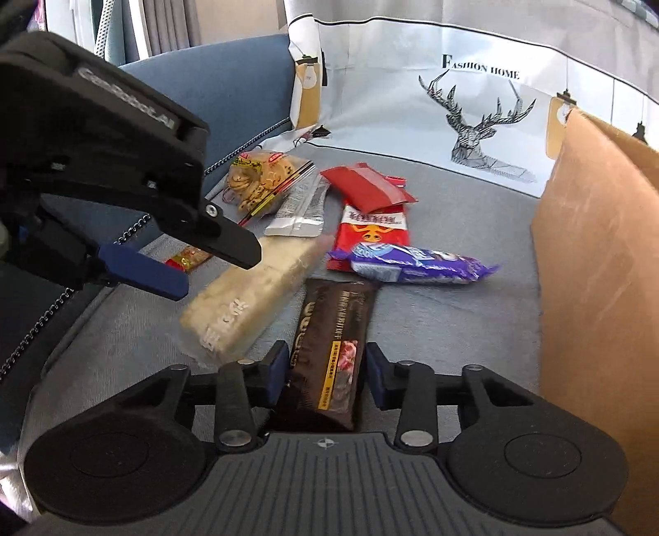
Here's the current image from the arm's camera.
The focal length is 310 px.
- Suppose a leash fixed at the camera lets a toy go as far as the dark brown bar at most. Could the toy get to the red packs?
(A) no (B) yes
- A
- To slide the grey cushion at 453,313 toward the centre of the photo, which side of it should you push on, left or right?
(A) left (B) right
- B
